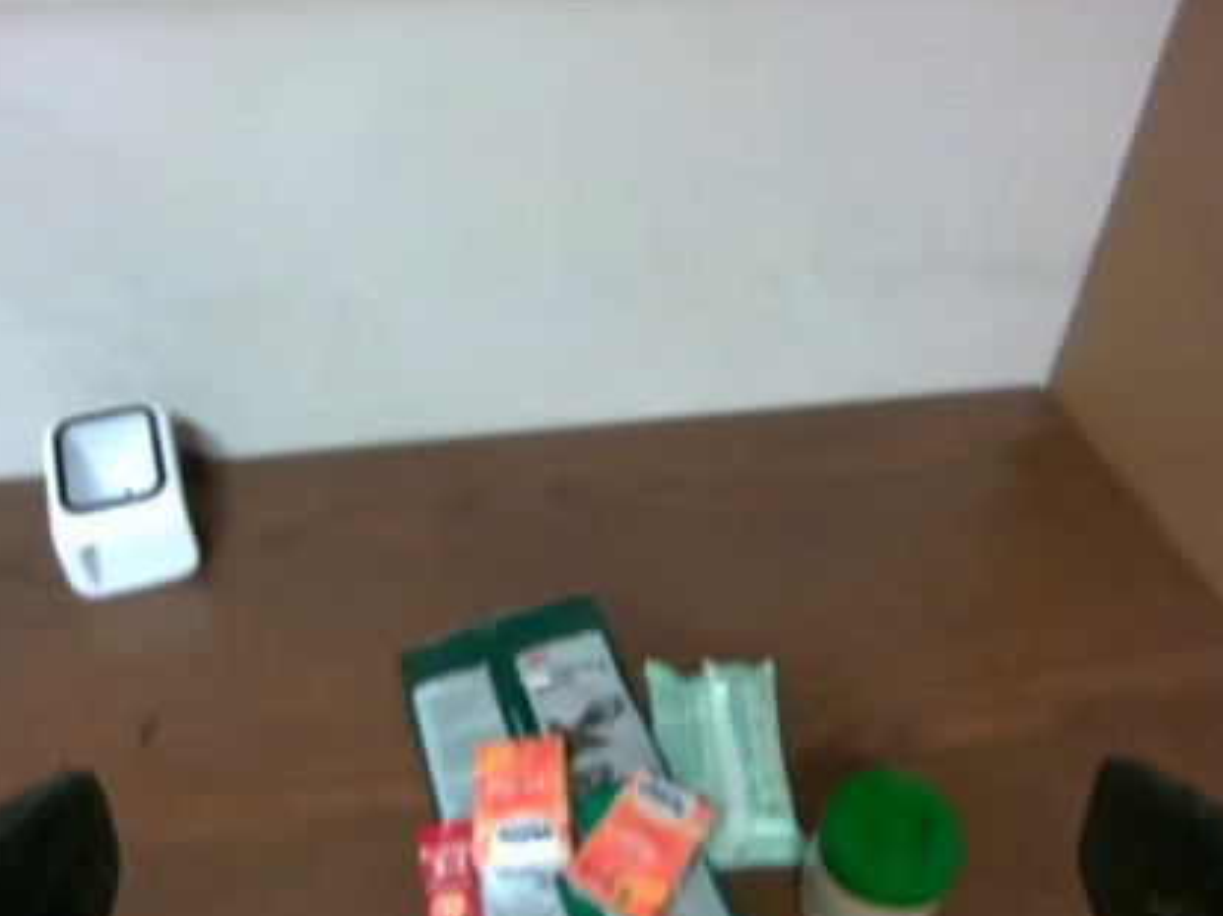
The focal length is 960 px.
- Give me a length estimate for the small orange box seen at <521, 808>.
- 7.3 cm
